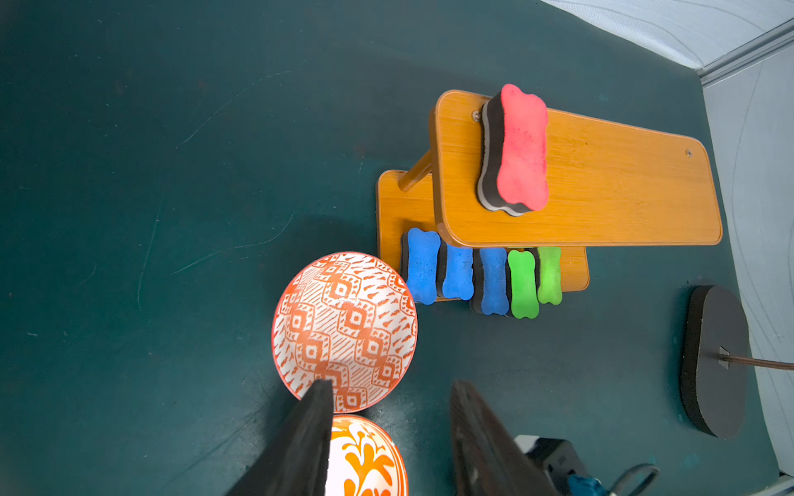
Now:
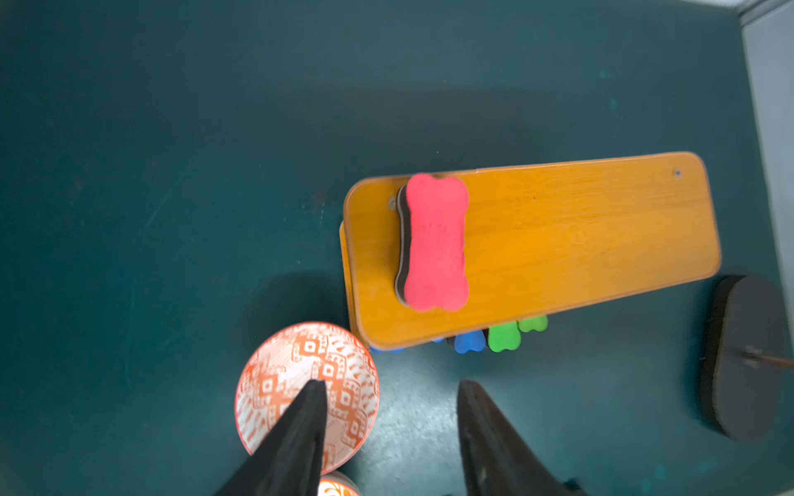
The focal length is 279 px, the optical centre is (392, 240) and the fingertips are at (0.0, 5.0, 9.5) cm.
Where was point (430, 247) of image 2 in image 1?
[518, 148]
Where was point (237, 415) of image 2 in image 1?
[273, 336]
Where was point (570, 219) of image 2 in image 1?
[613, 169]
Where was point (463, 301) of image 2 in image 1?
[543, 203]
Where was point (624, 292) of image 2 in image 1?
[654, 241]
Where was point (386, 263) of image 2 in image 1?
[469, 167]
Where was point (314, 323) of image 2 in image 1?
[359, 254]
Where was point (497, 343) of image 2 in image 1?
[518, 310]
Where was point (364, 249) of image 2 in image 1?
[451, 150]
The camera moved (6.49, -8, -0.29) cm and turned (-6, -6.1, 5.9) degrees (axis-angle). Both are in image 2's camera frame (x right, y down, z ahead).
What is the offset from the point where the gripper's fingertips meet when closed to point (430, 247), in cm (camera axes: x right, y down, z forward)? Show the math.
Match in image 1: (518, 148)
Lens distortion: small
Without the rotation = (518, 148) rotated by (6, 6.1, -5.9) degrees = (550, 92)
Parallax in y = 92 − 247 = -155 px
Pixels from centre = 92 − 240 = -148 px
Depth = (focal length × move down − pixels from centre × move ahead) ÷ parallax = (279 × (-8) − (-148) × (-0.29)) ÷ (-155) = (-2232 − 42.92) ÷ (-155) = -2274.92 ÷ (-155) = 14.7 cm
Right of the camera = (x − centre x) × depth ÷ focal length = (430 − 392) × 14.7 ÷ 279 = 2.0 cm
Down from the camera = (y − centre y) × depth ÷ focal length = (247 − 240) × 14.7 ÷ 279 = 0.4 cm
Offset = (right, down, depth) − fingertips = (2.0, 0.4, 14.7) − (0.0, 5.0, 9.5) = (2.0, -4.6, 5.2) cm
Between the fingers? no
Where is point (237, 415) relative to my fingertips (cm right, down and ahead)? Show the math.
Match in image 1: (273, 336)
Lens distortion: small
Without the rotation = (273, 336) rotated by (6, 6.1, -5.9) degrees = (318, 311)
Parallax in y = 311 − 415 = -104 px
Pixels from centre = 311 − 240 = 71 px
Depth = (focal length × move down − pixels from centre × move ahead) ÷ parallax = (279 × (-8) − 71 × (-0.29)) ÷ (-104) = (-2232 − (-20.59)) ÷ (-104) = -2211.41 ÷ (-104) = 21.3 cm
Right of the camera ≈ -11.9 cm
Down from the camera ≈ 12.6 cm
Offset = (right, down, depth) − fingertips = (-11.9, 12.6, 21.3) − (0.0, 5.0, 9.5) = (-11.9, 7.6, 11.8) cm
Between the fingers? no
